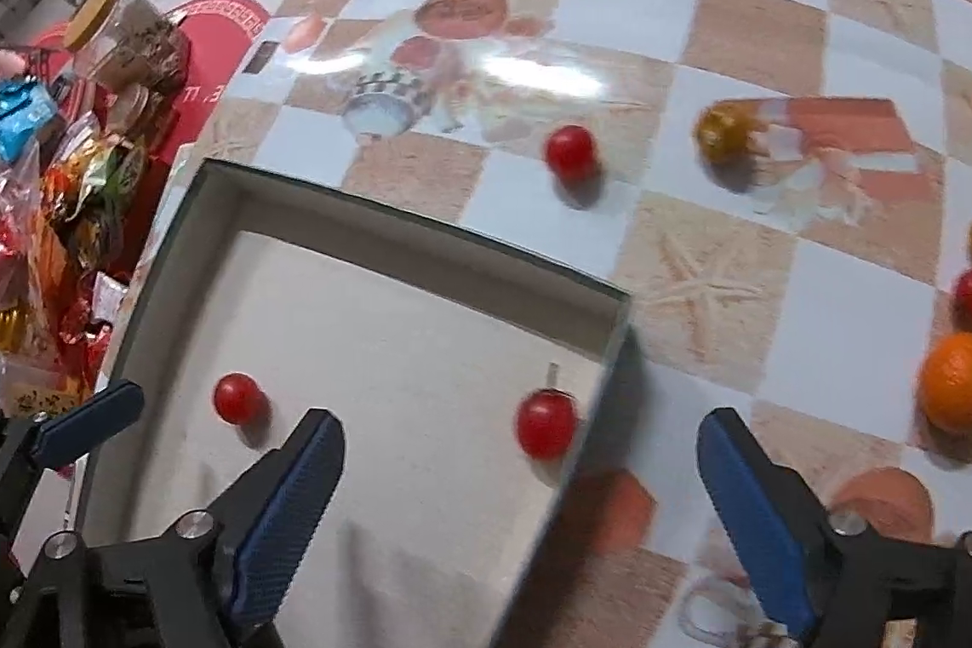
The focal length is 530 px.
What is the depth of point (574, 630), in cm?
16.0
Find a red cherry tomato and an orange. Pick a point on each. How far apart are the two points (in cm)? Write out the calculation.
Red cherry tomato: at (548, 417), depth ~ 16.3 cm
Orange: at (964, 371), depth ~ 12.7 cm
Difference in the image plane ~ 14.1 cm
Depth difference = 16.3 - 12.7 = 3.6 cm
Total distance = sqrt(difference in the image plane**2 + depth difference**2) = sqrt(14.1**2 + 3.6**2) = 14.6 cm
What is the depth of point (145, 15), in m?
0.533
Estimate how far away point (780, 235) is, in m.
0.182
